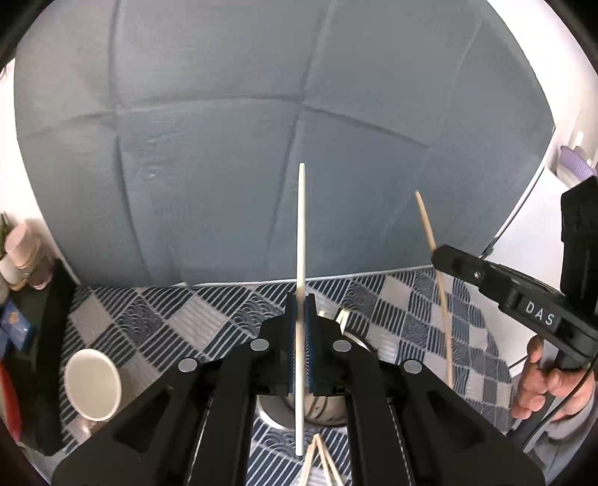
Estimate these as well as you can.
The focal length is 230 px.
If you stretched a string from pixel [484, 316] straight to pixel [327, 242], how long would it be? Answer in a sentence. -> The distance separating pixel [484, 316] and pixel [327, 242] is roughly 22.5 inches.
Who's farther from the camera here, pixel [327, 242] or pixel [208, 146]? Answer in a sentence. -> Of pixel [327, 242] and pixel [208, 146], the one with the larger depth is pixel [327, 242].
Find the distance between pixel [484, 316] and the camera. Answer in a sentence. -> The range from the camera to pixel [484, 316] is 19.5 inches.
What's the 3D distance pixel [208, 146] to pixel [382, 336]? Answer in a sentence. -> As the crow flies, pixel [208, 146] to pixel [382, 336] is 16.9 inches.
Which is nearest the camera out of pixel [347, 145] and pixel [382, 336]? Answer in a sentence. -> Of pixel [347, 145] and pixel [382, 336], the lower depth value goes to pixel [347, 145].
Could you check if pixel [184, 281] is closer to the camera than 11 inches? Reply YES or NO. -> NO
